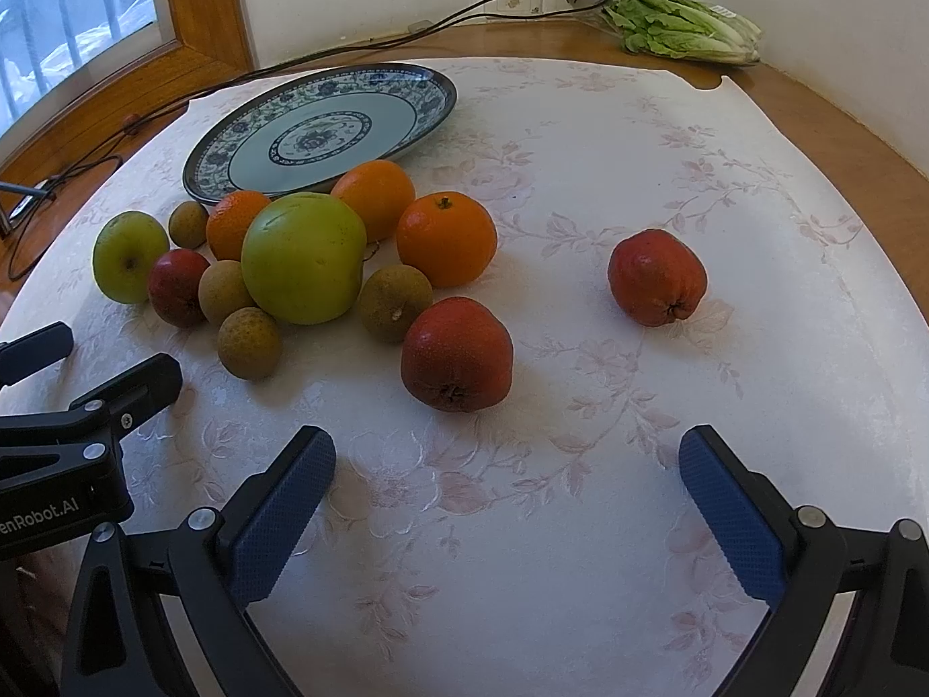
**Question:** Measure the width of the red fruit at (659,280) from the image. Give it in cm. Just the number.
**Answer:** 3.4

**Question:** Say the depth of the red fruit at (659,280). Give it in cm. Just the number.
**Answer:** 12.6

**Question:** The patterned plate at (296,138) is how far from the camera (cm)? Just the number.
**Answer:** 22.7

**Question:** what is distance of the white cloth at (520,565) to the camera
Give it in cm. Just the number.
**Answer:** 9.2

